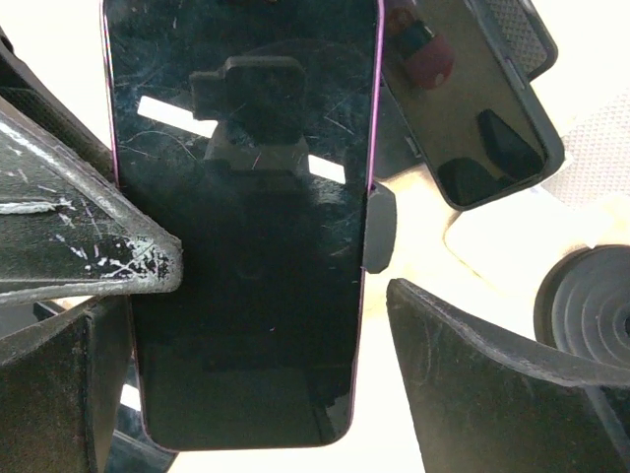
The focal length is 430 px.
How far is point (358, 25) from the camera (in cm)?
10.8
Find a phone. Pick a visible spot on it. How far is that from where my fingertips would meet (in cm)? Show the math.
Where the fingertips would meet: pixel (263, 287), depth ≈ 15.0 cm
Phone: pixel (487, 140), depth ≈ 23.0 cm
Ahead = object depth - fingertip depth = 23.0 - 15.0 = 8.0 cm
Right of the fingertips ≈ 12.1 cm
Down from the fingertips ≈ -7.1 cm
Total distance = √(ahead² + right² + down²) = √(8.0² + 12.1² + (-7.1)²) = 16.1 cm
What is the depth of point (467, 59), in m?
0.22
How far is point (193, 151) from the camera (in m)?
0.11
